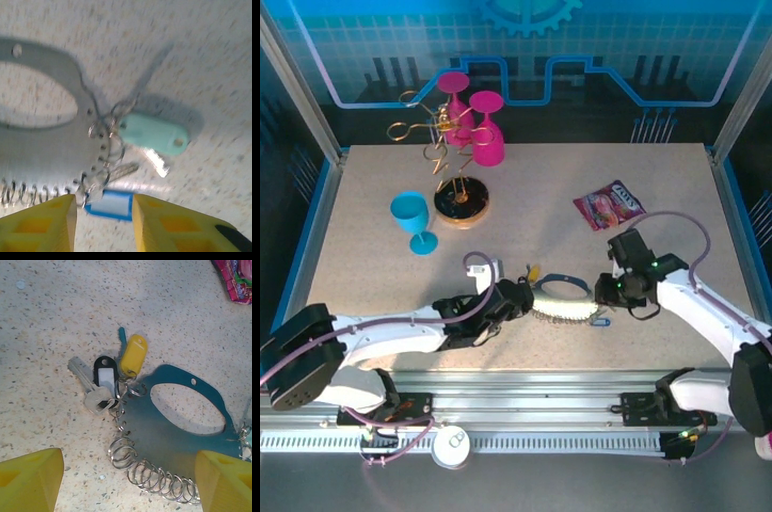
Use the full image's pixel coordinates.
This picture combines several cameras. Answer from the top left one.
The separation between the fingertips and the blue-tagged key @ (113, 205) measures 0.076 meters.
